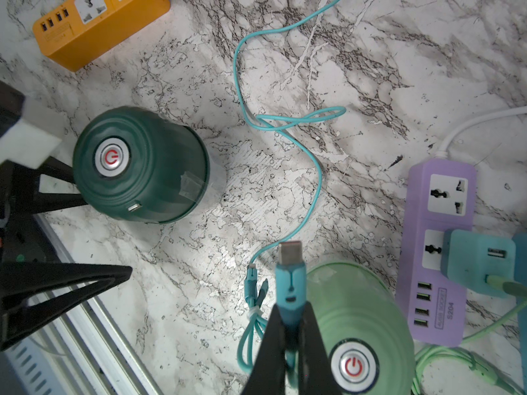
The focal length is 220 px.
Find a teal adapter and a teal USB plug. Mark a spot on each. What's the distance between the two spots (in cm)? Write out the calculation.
Teal adapter: pixel (476, 263), depth ≈ 16.0 cm
Teal USB plug: pixel (290, 273), depth ≈ 7.7 cm
Difference across the image ≈ 13.6 cm
Depth difference = 16.0 − 7.7 = 8.3 cm
Straight-line distance = √(difference across the image² + depth difference²) = √(13.6² + 8.3²) = 15.9 cm
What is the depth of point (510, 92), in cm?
24.2
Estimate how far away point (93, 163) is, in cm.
15.5
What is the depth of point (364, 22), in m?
0.265
